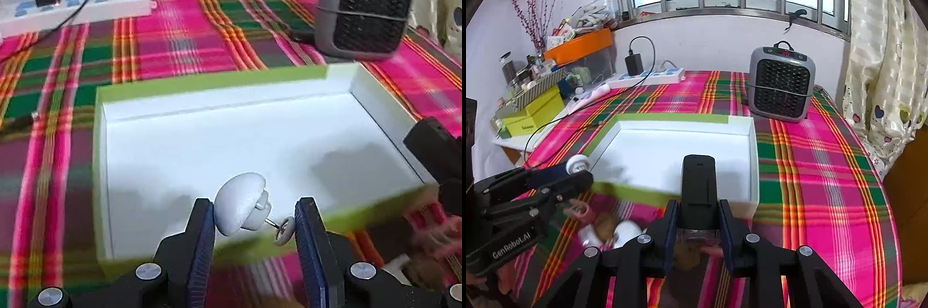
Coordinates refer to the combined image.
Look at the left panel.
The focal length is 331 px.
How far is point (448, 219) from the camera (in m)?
0.218
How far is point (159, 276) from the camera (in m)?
0.073
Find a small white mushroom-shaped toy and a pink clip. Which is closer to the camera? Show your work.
Small white mushroom-shaped toy: at (241, 202), depth: about 11.2 cm
Pink clip: at (437, 234), depth: about 19.1 cm
Depths: 11.2 < 19.1
Closer: small white mushroom-shaped toy
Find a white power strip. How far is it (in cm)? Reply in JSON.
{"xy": [120, 5], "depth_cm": 39.9}
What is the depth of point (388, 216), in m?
0.209
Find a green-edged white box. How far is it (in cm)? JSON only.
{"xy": [200, 146], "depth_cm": 24.8}
